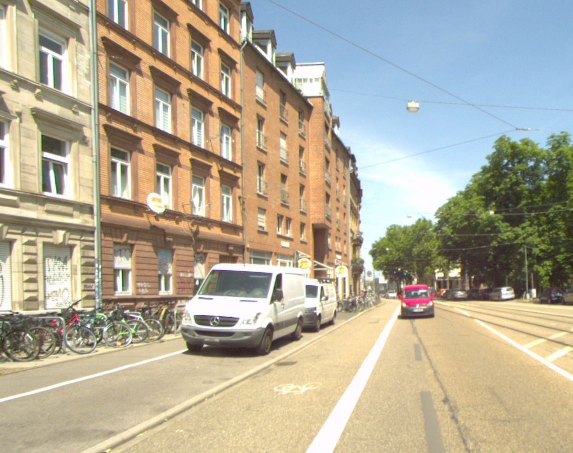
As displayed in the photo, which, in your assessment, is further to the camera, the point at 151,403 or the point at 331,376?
the point at 331,376

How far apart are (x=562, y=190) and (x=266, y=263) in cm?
3813

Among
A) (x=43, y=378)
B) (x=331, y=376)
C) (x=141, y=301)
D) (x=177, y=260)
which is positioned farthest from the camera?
(x=177, y=260)

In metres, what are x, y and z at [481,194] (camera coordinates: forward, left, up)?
(54.96, -24.91, 4.39)

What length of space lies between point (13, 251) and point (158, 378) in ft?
30.0

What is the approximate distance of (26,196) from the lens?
17.1 m

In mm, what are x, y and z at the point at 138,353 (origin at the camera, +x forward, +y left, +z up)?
(12882, 3599, -3364)

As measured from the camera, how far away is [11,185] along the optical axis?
16.8 meters

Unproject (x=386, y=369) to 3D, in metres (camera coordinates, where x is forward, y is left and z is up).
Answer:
(9.17, -2.12, -3.01)

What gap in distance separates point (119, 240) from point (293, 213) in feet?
48.2

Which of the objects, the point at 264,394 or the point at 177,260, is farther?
the point at 177,260

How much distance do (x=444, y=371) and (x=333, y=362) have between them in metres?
2.91

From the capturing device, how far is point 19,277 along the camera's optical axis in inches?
651

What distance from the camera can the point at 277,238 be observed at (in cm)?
3023

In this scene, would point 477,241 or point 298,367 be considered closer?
point 298,367

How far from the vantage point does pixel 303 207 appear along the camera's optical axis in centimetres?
3480

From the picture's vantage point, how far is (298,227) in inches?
1304

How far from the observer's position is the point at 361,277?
2389 inches

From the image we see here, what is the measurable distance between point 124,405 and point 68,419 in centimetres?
84

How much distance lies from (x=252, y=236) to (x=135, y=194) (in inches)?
299

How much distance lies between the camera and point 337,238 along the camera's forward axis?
139ft

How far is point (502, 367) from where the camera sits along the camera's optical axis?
27.9 feet

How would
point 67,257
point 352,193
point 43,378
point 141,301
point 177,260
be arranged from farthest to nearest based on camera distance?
point 352,193, point 177,260, point 141,301, point 67,257, point 43,378
